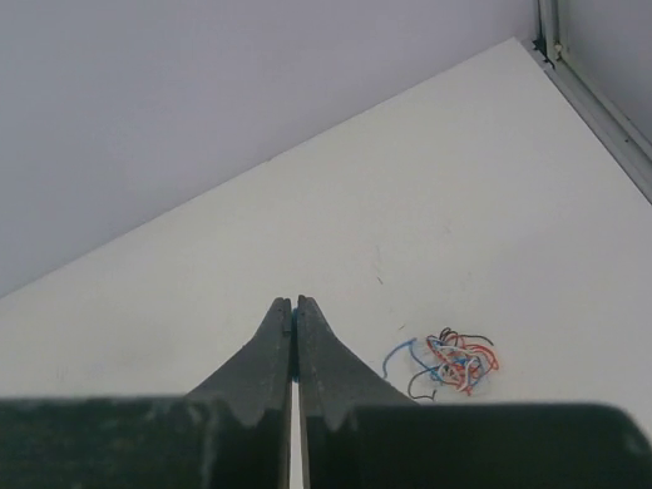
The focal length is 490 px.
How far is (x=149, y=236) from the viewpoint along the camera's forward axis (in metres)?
0.821

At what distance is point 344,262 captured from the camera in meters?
0.633

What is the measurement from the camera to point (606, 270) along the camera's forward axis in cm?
50.2

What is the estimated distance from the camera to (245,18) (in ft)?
1.969

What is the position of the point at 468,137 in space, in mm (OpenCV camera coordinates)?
(185, -140, 650)

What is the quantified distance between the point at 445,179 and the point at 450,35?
21.6 centimetres

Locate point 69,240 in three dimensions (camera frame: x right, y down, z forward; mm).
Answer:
(-455, -8, 840)

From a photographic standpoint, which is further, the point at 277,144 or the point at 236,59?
the point at 277,144

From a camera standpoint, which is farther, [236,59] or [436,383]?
[236,59]

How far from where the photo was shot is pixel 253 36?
622 mm

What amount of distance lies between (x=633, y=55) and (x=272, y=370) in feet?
1.970

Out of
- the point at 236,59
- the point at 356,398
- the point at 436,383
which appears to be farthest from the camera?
the point at 236,59

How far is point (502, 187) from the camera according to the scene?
23.39 inches

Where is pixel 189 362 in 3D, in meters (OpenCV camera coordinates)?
(-0.186, 0.162, 0.657)

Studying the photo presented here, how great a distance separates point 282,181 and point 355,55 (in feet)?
0.684

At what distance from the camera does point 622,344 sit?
1.522ft

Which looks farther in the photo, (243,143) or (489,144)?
(243,143)

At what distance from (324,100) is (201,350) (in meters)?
0.400

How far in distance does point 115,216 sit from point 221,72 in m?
0.333

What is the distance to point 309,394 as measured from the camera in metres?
0.079

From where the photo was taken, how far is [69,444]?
3.1 cm

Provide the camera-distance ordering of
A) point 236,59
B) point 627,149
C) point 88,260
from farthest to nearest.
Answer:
point 88,260
point 236,59
point 627,149

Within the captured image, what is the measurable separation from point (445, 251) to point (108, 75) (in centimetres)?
48.0
